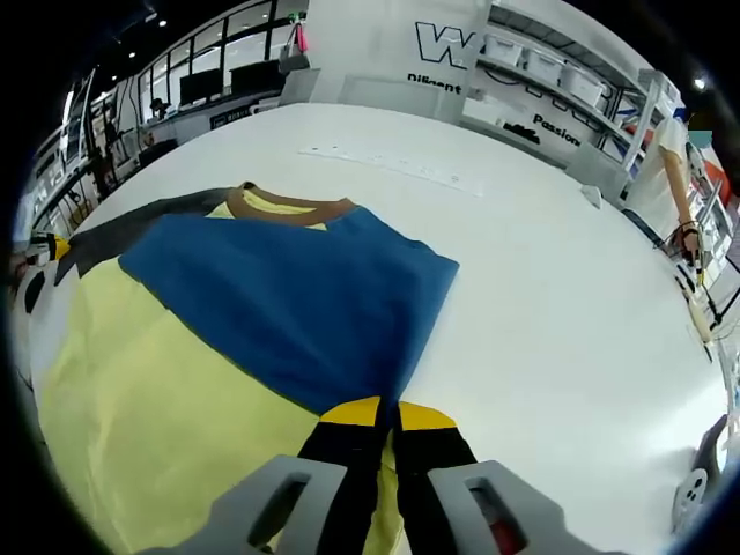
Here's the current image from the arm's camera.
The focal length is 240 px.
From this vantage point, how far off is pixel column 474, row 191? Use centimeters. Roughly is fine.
Depth: 31 cm.
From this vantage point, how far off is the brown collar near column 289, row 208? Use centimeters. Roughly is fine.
Depth: 21 cm.
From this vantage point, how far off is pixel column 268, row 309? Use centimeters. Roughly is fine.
Depth: 14 cm.
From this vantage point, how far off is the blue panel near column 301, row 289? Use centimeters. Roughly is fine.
Depth: 15 cm.
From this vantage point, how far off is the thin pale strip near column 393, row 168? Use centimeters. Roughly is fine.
Depth: 32 cm.
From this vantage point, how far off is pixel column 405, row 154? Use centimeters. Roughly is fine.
Depth: 37 cm.
